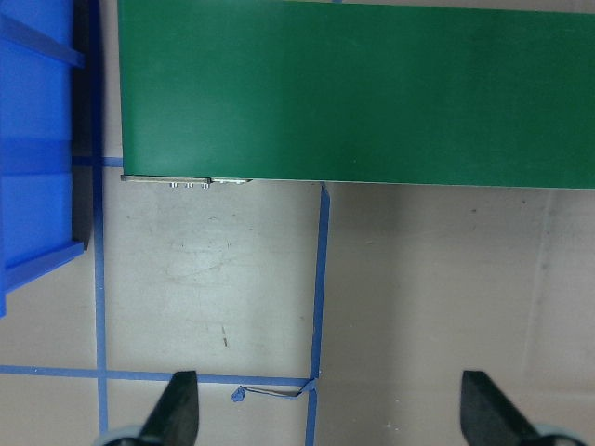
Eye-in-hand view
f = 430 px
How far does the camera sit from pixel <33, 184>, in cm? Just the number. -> 37.5
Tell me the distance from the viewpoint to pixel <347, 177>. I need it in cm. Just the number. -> 38.0
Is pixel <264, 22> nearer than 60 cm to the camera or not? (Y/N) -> Y
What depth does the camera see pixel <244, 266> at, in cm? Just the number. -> 46.8
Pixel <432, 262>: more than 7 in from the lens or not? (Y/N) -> Y
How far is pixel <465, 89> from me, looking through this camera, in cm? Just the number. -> 37.2
